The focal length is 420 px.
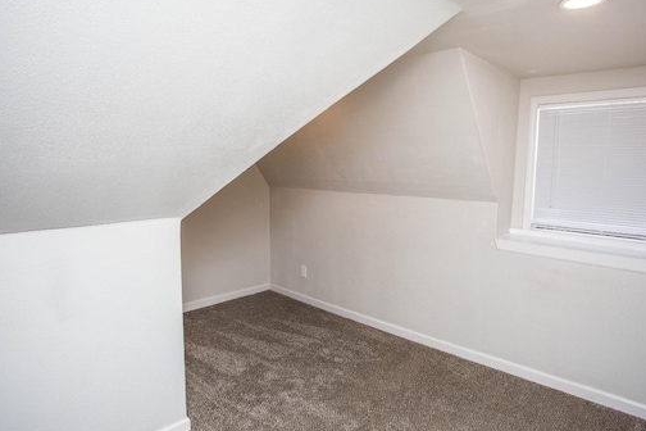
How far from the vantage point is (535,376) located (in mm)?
2696

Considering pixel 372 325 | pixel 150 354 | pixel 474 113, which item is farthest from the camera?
pixel 372 325

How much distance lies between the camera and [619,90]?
2.50 m

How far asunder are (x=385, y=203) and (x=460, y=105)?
1.15 m

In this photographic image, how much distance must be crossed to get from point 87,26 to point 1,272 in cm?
112

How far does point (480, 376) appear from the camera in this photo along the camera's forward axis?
9.07 feet

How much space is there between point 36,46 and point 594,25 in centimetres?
208

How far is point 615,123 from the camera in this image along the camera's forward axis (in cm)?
255

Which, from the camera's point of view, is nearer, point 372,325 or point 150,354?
point 150,354

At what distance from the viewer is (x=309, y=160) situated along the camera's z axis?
3716 mm

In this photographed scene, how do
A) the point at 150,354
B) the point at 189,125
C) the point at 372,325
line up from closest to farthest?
the point at 189,125 → the point at 150,354 → the point at 372,325

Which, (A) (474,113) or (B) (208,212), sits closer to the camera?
(A) (474,113)

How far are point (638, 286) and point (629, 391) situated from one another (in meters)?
0.61

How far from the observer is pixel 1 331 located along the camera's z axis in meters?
1.70

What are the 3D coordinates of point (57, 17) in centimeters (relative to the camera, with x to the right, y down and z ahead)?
(-60, -45, 100)

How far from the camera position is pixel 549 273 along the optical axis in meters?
2.62

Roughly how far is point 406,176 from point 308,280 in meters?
1.64

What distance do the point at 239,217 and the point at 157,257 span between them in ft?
7.49

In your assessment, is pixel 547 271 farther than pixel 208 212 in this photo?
No

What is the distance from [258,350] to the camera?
3.18 m

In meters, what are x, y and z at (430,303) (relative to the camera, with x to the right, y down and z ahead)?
(0.83, 0.68, 3.23)

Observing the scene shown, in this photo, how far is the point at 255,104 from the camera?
1586 mm

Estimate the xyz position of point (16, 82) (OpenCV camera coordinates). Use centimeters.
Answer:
(-76, -33, 110)
